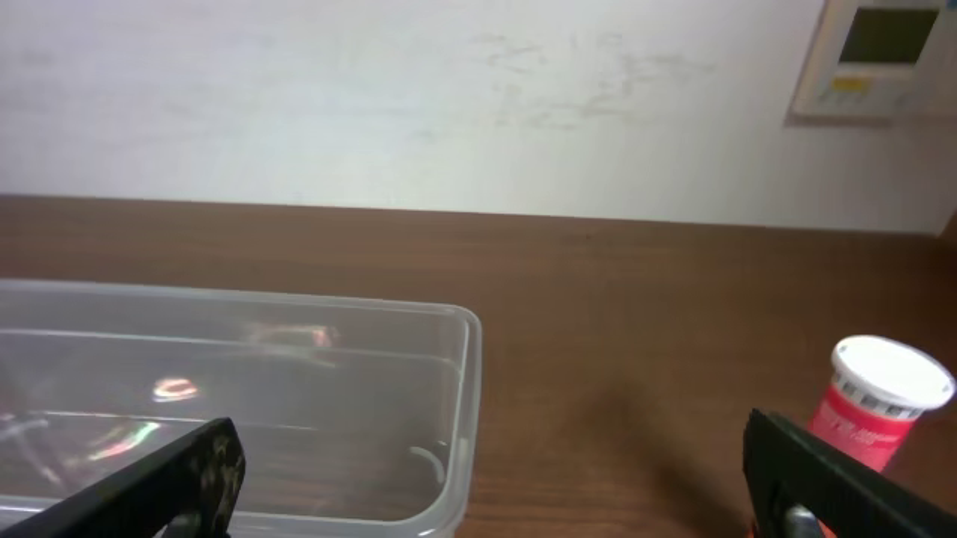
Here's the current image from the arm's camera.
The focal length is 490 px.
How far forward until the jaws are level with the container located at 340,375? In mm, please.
166 millimetres or so.
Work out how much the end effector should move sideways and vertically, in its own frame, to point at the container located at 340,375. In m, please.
Shift 0.08 metres left and 0.11 metres down.
